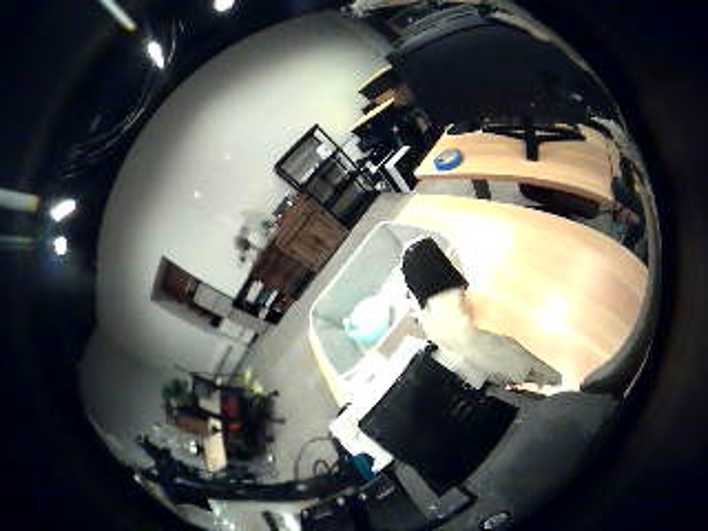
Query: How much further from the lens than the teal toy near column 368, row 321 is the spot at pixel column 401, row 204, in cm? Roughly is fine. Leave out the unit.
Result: 159
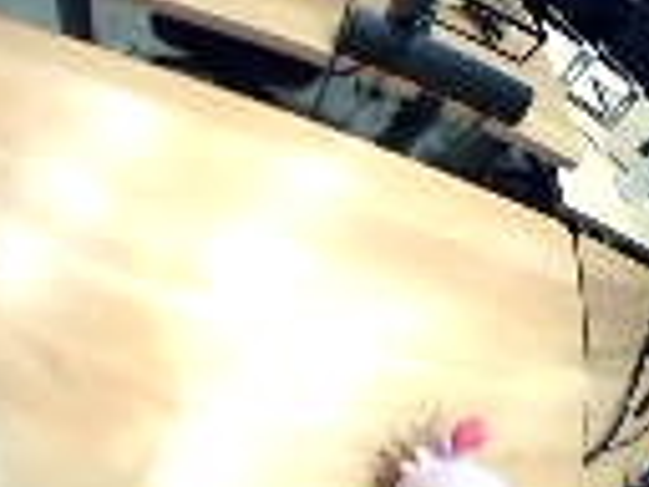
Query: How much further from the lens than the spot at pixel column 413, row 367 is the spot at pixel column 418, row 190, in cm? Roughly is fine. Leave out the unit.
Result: 9
